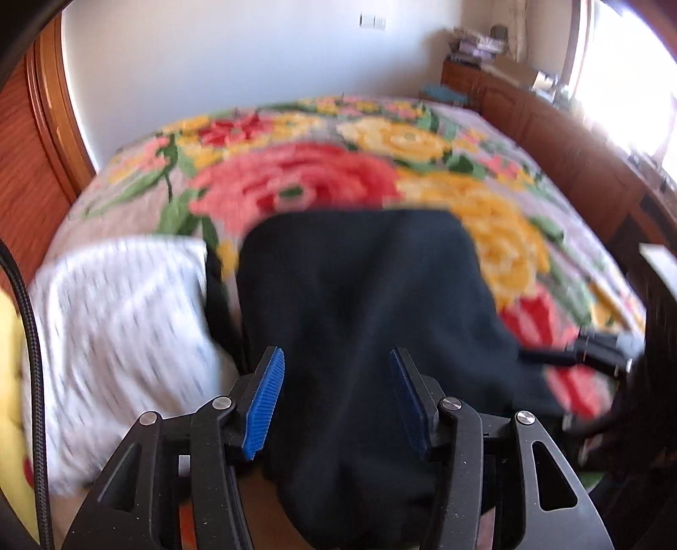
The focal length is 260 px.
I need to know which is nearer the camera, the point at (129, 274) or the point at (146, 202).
Depth-wise, of the point at (129, 274) and the point at (146, 202), the nearer is the point at (129, 274).

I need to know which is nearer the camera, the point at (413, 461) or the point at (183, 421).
Depth-wise, of the point at (413, 461) and the point at (183, 421), the nearer is the point at (183, 421).

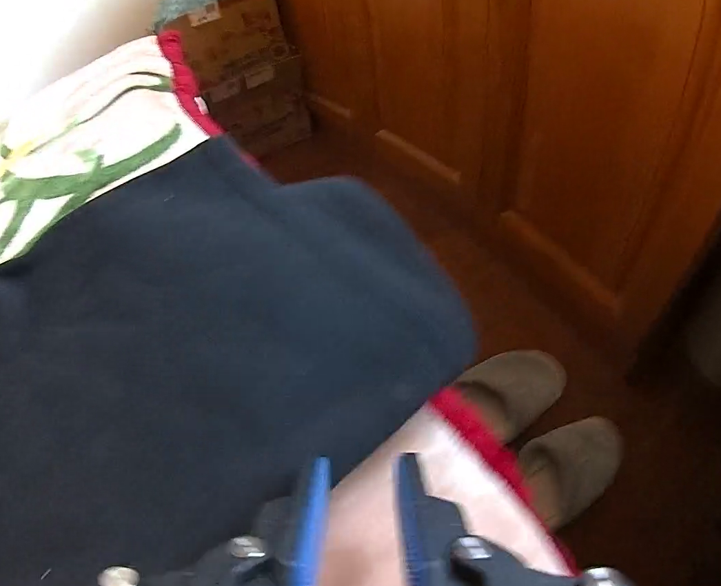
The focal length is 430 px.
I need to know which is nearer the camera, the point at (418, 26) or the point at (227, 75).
Depth-wise, of the point at (418, 26) and the point at (227, 75), the nearer is the point at (418, 26).

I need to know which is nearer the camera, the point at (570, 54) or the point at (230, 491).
Depth-wise, of the point at (570, 54) and the point at (230, 491), the nearer is the point at (230, 491).

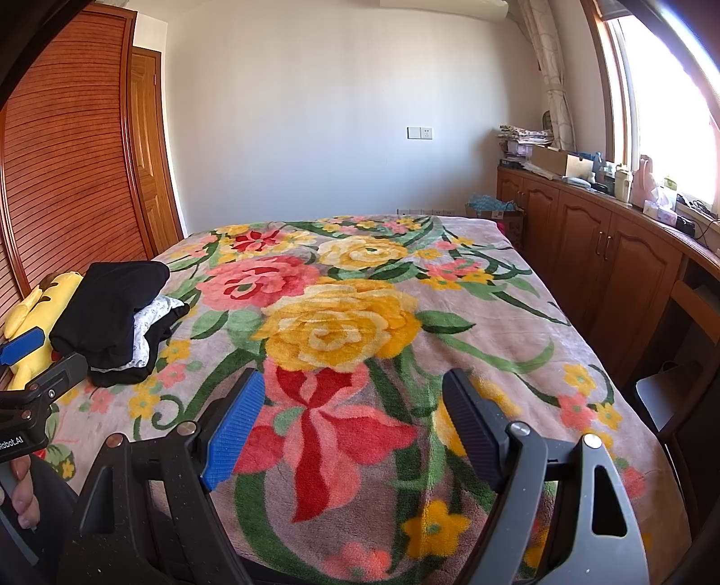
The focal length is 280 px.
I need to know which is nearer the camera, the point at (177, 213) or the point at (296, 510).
Depth-wise, of the point at (177, 213) and the point at (296, 510), the nearer is the point at (296, 510).

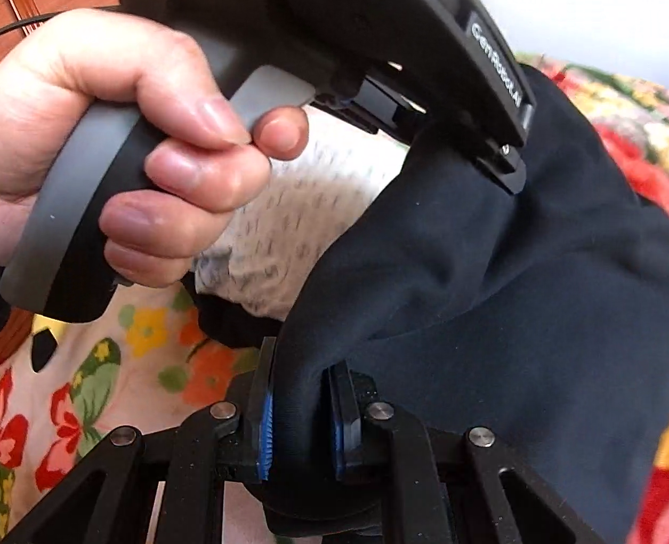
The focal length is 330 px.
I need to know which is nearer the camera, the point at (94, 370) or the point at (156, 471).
Depth-wise, of the point at (94, 370) and the point at (156, 471), the nearer is the point at (156, 471).

